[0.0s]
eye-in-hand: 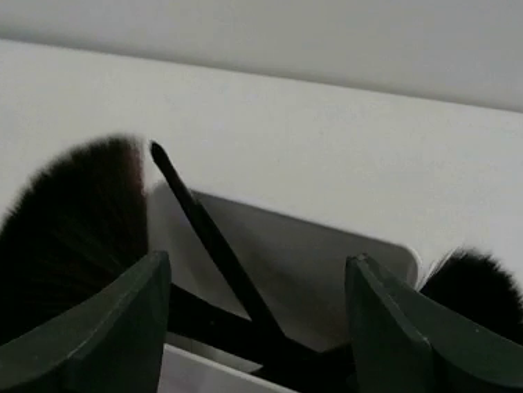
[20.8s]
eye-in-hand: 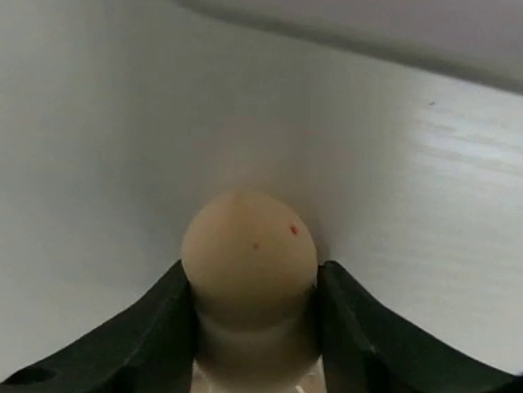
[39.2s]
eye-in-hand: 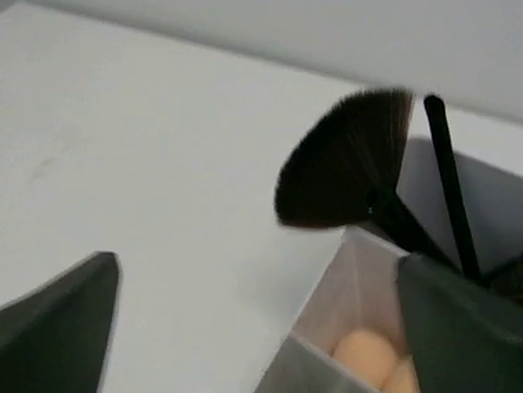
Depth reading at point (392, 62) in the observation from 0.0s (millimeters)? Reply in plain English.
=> From the lens, point (392, 62) in the observation from 0.0s is about 359 millimeters away.
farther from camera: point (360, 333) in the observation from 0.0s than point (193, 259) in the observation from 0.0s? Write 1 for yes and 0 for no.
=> 0
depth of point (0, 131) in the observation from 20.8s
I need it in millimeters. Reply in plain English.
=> Measured from the camera, point (0, 131) in the observation from 20.8s is 136 millimeters away.
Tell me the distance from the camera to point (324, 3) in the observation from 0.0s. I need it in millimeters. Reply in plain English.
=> The range from the camera to point (324, 3) in the observation from 0.0s is 339 millimeters.
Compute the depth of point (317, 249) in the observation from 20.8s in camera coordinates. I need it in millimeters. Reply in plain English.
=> From where the picture was taken, point (317, 249) in the observation from 20.8s is about 149 millimeters away.
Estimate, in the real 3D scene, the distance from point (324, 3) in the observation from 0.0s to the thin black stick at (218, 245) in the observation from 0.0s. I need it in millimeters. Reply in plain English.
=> distance from point (324, 3) in the observation from 0.0s to the thin black stick at (218, 245) in the observation from 0.0s is roughly 217 millimeters
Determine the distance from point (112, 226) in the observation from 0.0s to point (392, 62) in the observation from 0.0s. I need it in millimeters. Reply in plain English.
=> Point (112, 226) in the observation from 0.0s and point (392, 62) in the observation from 0.0s sit about 250 millimeters from each other.
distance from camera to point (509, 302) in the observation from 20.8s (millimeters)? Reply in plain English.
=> Looking through the camera, point (509, 302) in the observation from 20.8s is about 154 millimeters away.
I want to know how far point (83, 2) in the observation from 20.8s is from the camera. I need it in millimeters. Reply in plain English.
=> In camera coordinates, point (83, 2) in the observation from 20.8s has a depth of 114 millimeters.
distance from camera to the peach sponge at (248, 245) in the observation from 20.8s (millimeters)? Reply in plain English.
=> The depth at the peach sponge at (248, 245) in the observation from 20.8s is 121 millimeters.
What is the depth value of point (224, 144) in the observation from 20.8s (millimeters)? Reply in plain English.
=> The distance between the lens and point (224, 144) in the observation from 20.8s is 131 millimeters.
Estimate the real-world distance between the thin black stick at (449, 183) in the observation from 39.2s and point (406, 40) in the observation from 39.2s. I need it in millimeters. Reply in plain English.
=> In the real scene, the thin black stick at (449, 183) in the observation from 39.2s and point (406, 40) in the observation from 39.2s are separated by 249 millimeters, point to point.
